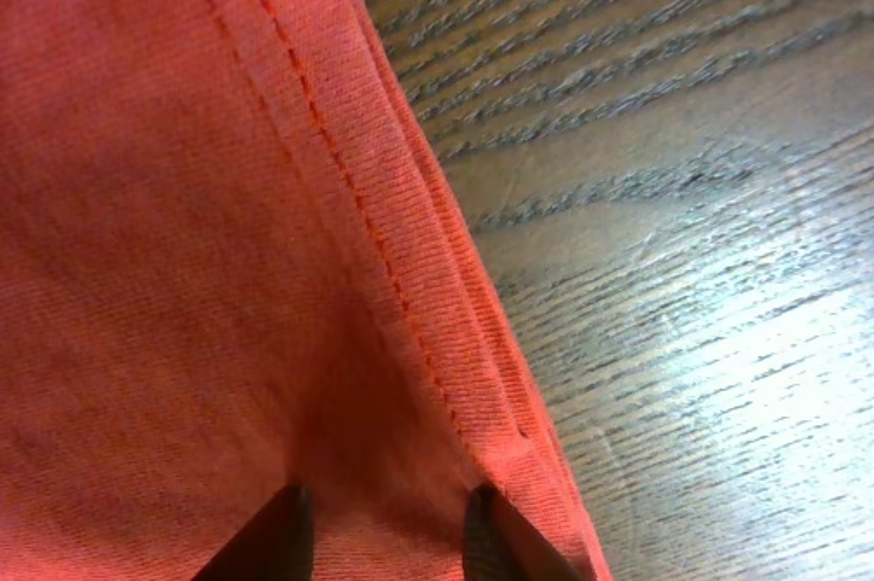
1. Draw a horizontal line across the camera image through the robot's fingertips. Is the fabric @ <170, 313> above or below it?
Above.
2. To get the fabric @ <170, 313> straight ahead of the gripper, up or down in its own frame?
Up.
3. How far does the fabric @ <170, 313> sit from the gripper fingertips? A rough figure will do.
5 cm.
